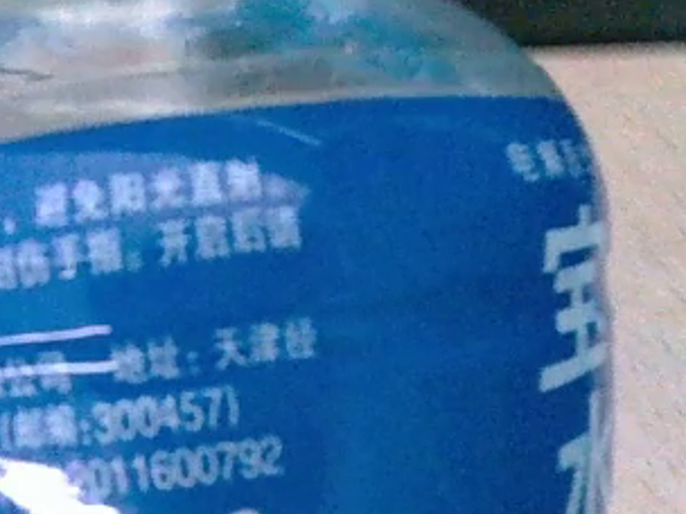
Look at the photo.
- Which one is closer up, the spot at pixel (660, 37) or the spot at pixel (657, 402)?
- The spot at pixel (657, 402)
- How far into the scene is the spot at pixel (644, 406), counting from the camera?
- 43.4 centimeters
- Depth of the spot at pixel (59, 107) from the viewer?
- 5.7 centimeters
